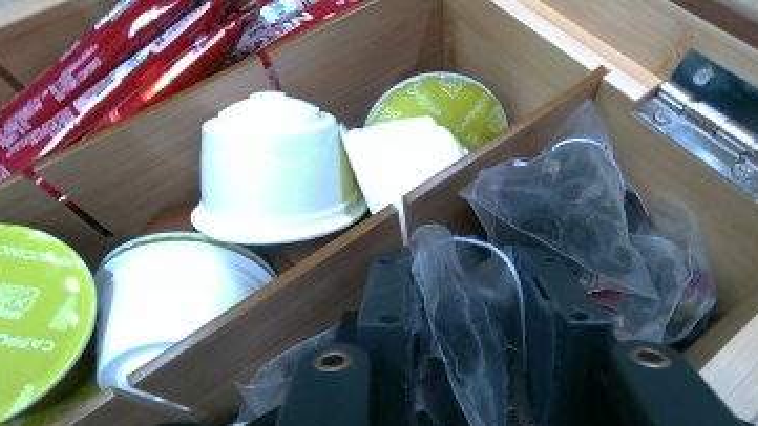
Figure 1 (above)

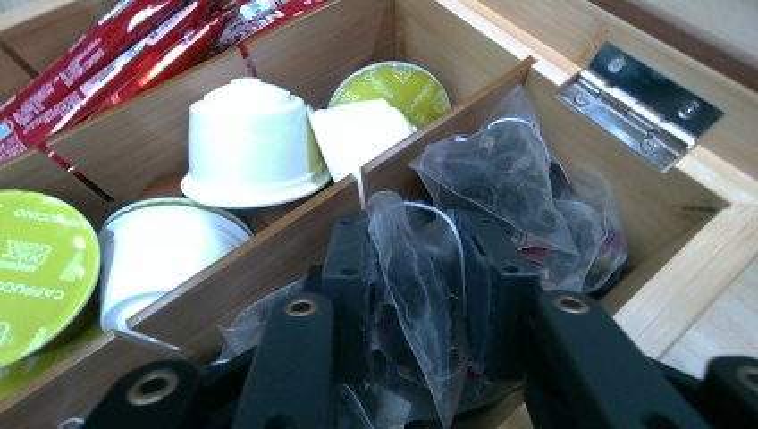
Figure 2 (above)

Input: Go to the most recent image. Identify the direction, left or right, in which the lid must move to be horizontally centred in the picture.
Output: right
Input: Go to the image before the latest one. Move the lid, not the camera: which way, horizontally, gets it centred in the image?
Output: right
